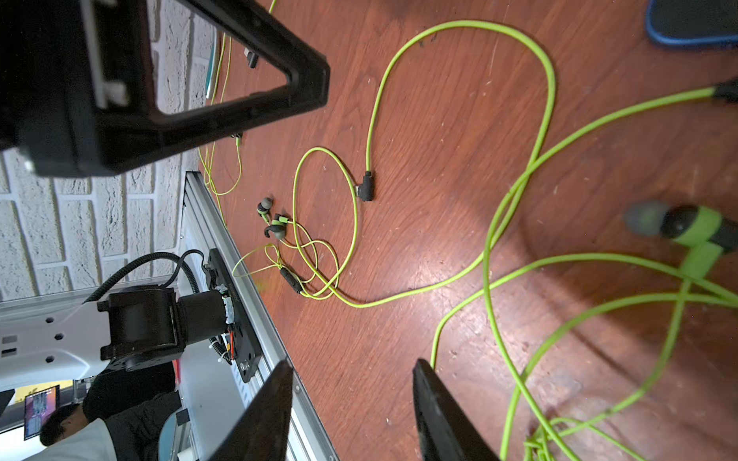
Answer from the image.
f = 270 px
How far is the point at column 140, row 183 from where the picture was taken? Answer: 48.6 centimeters
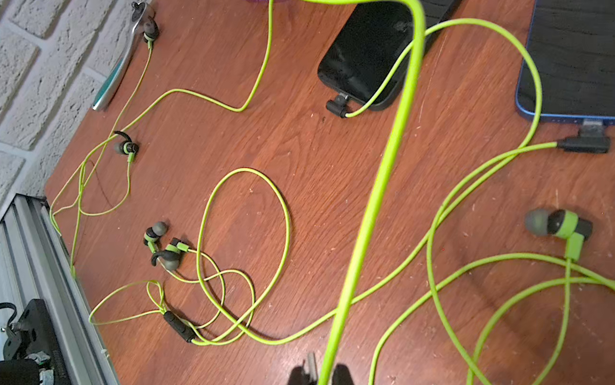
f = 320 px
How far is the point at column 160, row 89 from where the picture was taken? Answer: 37.0 centimeters
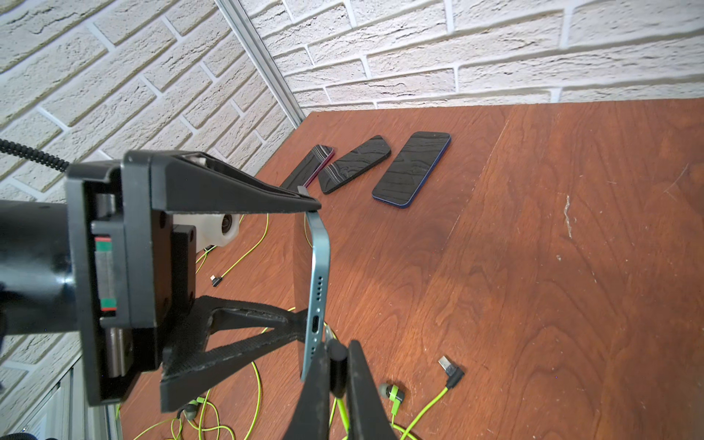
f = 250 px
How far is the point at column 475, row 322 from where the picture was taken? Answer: 24.1 centimeters
